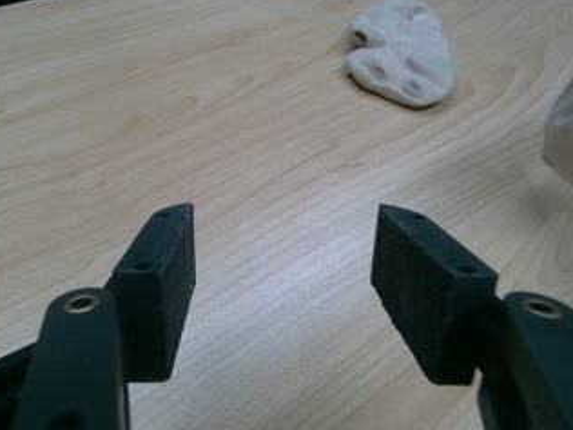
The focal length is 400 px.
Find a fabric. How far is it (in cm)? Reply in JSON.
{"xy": [399, 66], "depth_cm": 28.6}
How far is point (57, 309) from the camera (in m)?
0.067
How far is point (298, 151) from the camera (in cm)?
24.2
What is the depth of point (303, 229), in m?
0.203
